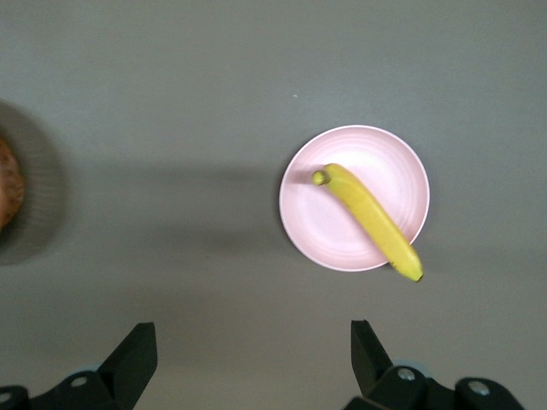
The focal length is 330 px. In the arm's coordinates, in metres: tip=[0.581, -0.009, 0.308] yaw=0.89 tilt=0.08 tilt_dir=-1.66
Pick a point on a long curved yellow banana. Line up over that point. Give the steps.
Long curved yellow banana: pixel (346, 187)
Spot straight below the gripper: (280, 215)
Error right in the picture ~ 0.084 m
Error up in the picture ~ 0.041 m
Picture right, in the arm's axes = (cos(yaw), sin(yaw)) = (cos(0.89), sin(0.89)) = (0.629, 0.777)
Picture up, in the arm's axes = (-sin(yaw), cos(yaw)) = (-0.777, 0.629)
Move = error right * picture right + error up * picture up = 0.084 * (0.629, 0.777) + 0.041 * (-0.777, 0.629) = (0.021, 0.091) m
New position = tip + move = (0.581, -0.009) + (0.021, 0.091) = (0.602, 0.082) m
Distance to move = sqrt(0.021**2 + 0.091**2) = 0.093 m
Already lined up (within 0.02 m)? 0.093 >= 0.02, so no
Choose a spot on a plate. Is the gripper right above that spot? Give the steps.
Plate: pixel (321, 228)
Spot straight below the gripper: (280, 215)
Error right in the picture ~ 0.057 m
Error up in the picture ~ -0.021 m
Picture right, in the arm's axes = (cos(yaw), sin(yaw)) = (cos(0.89), sin(0.89)) = (0.629, 0.777)
Picture up, in the arm's axes = (-sin(yaw), cos(yaw)) = (-0.777, 0.629)
Move = error right * picture right + error up * picture up = 0.057 * (0.629, 0.777) + (-0.021) * (-0.777, 0.629) = (0.052, 0.031) m
New position = tip + move = (0.581, -0.009) + (0.052, 0.031) = (0.633, 0.022) m
Distance to move = sqrt(0.052**2 + 0.031**2) = 0.061 m
Lined up (within 0.02 m)? 0.061 >= 0.02, so no
